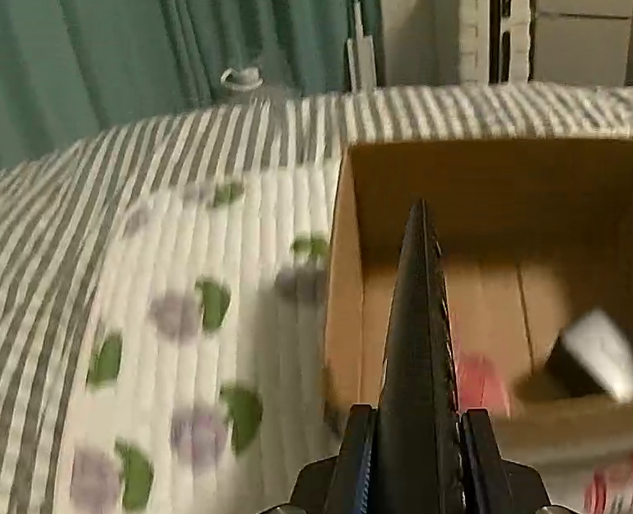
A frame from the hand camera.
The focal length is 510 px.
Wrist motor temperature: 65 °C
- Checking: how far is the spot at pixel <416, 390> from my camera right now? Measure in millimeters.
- 106mm.
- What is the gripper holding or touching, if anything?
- It can't be told for sure, because the long dark tapered shape in the middle could be the closed fingers or something held between them.
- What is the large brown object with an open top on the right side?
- A cardboard box.
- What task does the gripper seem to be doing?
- It seems to be putting things into or taking things out of a cardboard box.
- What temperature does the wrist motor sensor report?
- The wrist motor sensor reports 65 °C.
